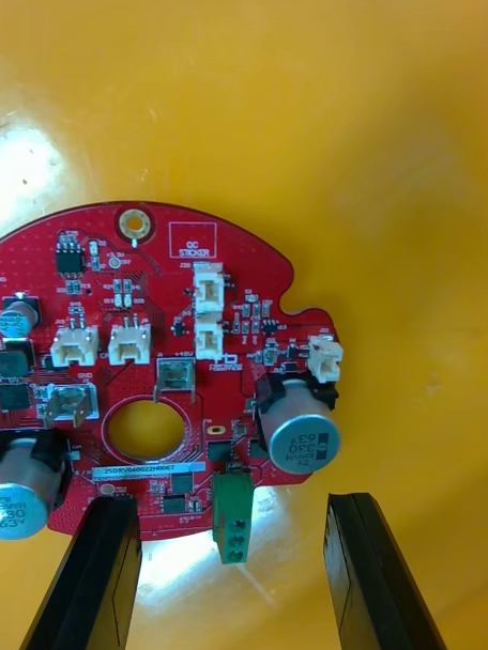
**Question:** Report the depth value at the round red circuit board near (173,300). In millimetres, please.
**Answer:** 90mm

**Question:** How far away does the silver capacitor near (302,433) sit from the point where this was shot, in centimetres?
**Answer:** 8.8cm

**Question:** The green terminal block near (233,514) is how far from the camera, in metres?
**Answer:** 0.104m

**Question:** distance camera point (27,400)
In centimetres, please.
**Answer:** 9.3cm

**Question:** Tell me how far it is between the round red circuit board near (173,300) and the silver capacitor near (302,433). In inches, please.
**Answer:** 1.5in

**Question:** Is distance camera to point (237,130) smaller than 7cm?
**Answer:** no

